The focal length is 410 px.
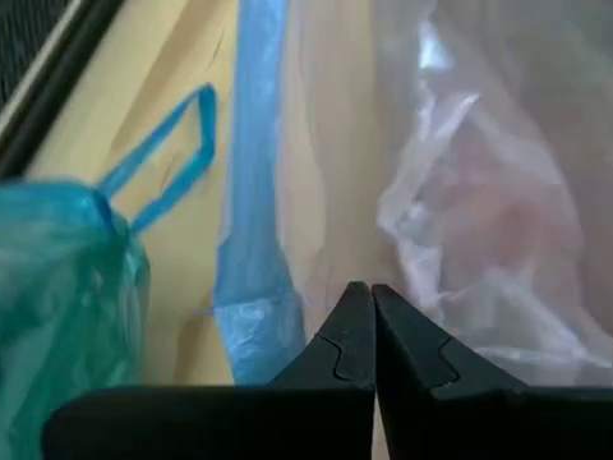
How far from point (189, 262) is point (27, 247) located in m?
0.134

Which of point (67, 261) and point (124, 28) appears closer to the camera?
point (67, 261)

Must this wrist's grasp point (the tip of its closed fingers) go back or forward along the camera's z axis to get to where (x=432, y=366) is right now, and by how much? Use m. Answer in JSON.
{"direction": "back", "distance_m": 0.046}

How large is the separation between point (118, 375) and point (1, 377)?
0.050 m

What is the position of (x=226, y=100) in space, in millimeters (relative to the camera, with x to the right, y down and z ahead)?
(-70, -114, 372)

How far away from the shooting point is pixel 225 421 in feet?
0.115

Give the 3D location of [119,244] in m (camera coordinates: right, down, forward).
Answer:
(-0.105, 0.008, 0.242)

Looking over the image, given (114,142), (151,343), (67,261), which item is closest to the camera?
(67,261)

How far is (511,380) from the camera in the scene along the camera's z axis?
5.8 cm

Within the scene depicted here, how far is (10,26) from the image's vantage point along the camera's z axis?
2.065ft

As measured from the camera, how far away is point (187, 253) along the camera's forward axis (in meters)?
0.340

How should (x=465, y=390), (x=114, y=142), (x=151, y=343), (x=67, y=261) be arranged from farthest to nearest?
1. (x=114, y=142)
2. (x=151, y=343)
3. (x=67, y=261)
4. (x=465, y=390)

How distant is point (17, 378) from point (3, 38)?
61.7cm

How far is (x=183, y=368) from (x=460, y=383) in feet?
0.981

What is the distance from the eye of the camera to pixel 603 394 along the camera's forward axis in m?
0.033

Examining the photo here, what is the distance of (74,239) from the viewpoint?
22.4 centimetres

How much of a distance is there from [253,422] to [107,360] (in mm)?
230

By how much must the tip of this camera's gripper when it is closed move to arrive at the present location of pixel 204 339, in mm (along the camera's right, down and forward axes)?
(-96, 64, 216)

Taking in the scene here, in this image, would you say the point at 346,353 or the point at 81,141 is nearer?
the point at 346,353

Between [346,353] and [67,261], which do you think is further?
[67,261]

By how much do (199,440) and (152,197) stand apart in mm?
339

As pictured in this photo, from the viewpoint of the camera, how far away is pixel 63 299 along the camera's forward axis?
22.0 centimetres

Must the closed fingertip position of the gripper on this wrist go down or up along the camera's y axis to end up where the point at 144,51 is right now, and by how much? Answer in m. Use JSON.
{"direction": "up", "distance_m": 0.181}

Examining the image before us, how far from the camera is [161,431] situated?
0.117 ft

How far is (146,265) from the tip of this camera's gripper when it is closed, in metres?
0.189

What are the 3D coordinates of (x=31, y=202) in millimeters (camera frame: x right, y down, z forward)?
(-141, -14, 223)

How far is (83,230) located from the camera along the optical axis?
22.8 centimetres
